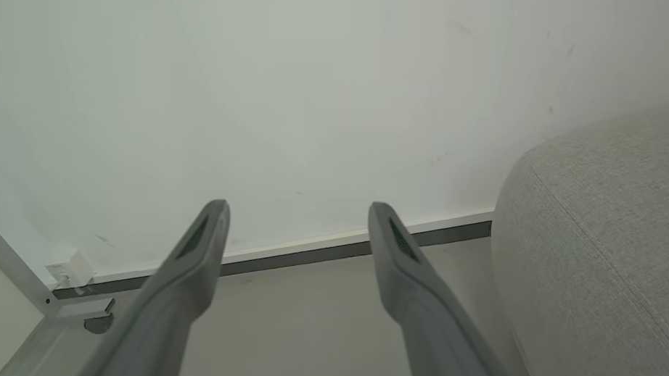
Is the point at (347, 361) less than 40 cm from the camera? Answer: No
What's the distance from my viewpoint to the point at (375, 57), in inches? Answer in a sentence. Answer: Looking through the camera, the point at (375, 57) is about 23.5 in away.
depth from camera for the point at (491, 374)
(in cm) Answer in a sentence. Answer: The point at (491, 374) is at a depth of 6.3 cm.
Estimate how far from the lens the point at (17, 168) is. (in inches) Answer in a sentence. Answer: The point at (17, 168) sits 29.8 in from the camera.
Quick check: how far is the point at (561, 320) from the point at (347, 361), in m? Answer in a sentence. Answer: Going straight from the point at (561, 320) to the point at (347, 361) covers 0.398 m.
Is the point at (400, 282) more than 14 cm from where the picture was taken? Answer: No
